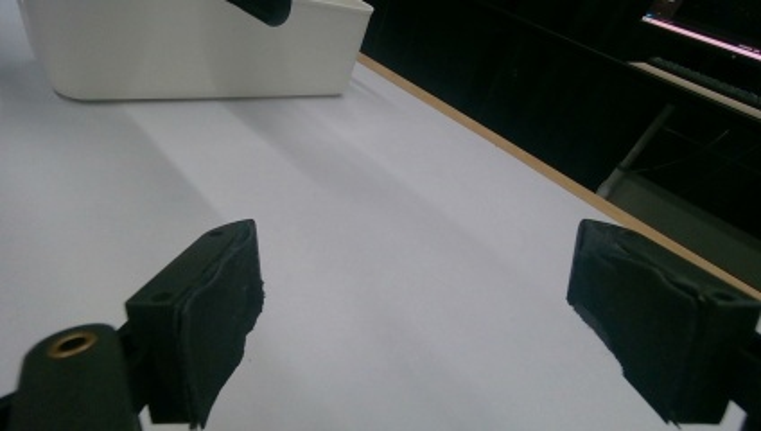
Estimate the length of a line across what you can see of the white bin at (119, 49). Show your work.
Physical span ≈ 25.8 cm
Edges: (34, 50), (358, 50)
Apparent span = 358 - 34 = 324 px
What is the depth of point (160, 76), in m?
0.299
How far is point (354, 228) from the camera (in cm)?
26.1
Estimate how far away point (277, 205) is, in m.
0.256
